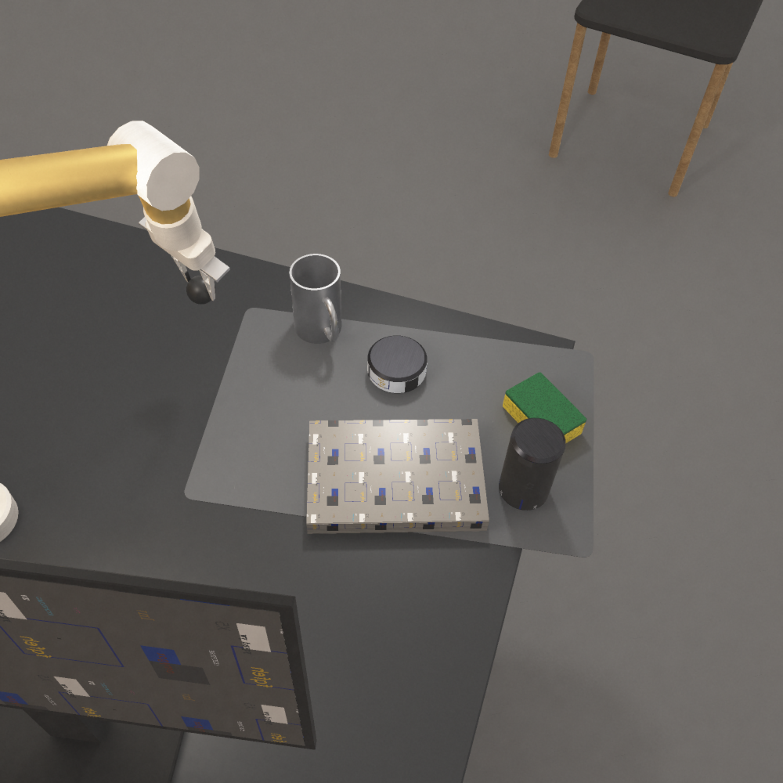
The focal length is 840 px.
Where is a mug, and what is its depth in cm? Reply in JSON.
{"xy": [316, 302], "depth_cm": 118.2}
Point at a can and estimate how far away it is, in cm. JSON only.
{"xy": [397, 364], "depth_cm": 118.9}
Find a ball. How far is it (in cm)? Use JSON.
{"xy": [198, 290], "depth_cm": 109.1}
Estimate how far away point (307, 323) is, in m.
1.220
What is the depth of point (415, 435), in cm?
112.8
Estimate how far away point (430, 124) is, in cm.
269.3
